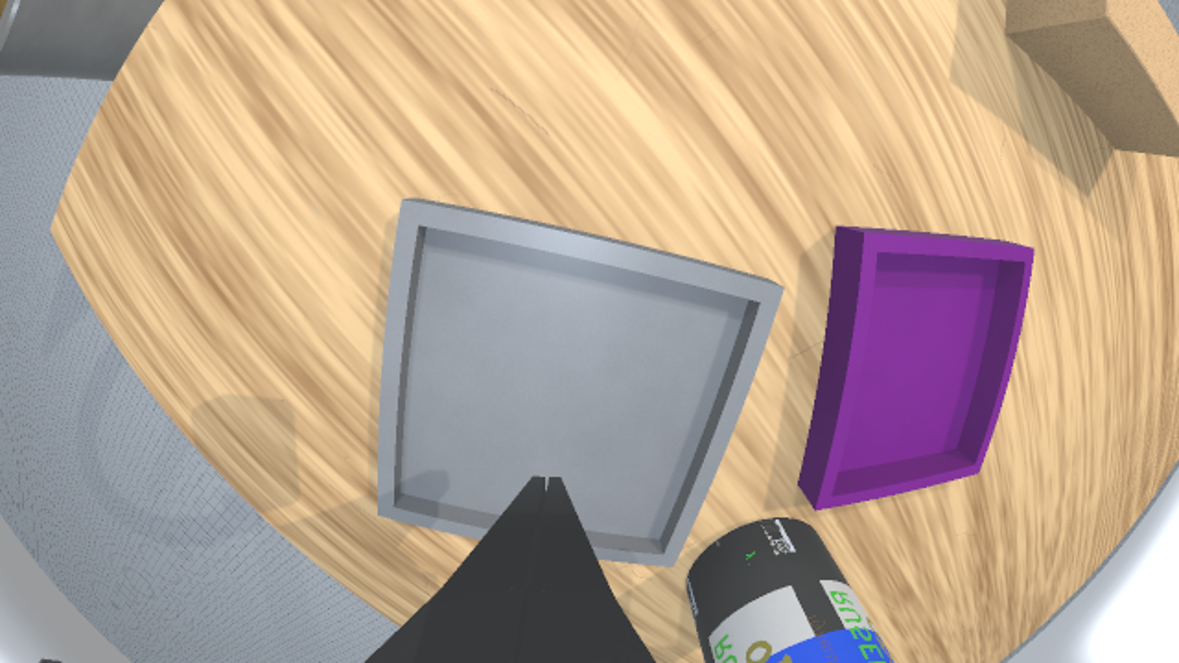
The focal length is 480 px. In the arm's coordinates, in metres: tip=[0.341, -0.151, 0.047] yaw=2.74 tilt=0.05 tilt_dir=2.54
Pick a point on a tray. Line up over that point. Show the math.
Tray: pixel (559, 376)
Spot straight below the gripper: (553, 393)
Gap right in the picture: about 0.002 m
Gap up in the picture: about 0.006 m
Picture right, in the arm's axes = (cos(yaw), sin(yaw)) = (cos(2.74), sin(2.74)) = (-0.920, 0.391)
Picture up, in the arm's axes = (-sin(yaw), cos(yaw)) = (-0.391, -0.920)
Move = gap right * picture right + gap up * picture up = 0.002 * (-0.920, 0.391) + 0.006 * (-0.391, -0.920) = (-0.004, -0.005) m
Target = tip + move = (0.341, -0.151) + (-0.004, -0.005) = (0.337, -0.156) m
Distance to move = sqrt((-0.004)^2 + (-0.005)^2) = 0.006 m
Lined up before moving (within 0.02 m)? 0.006 < 0.02, so yes
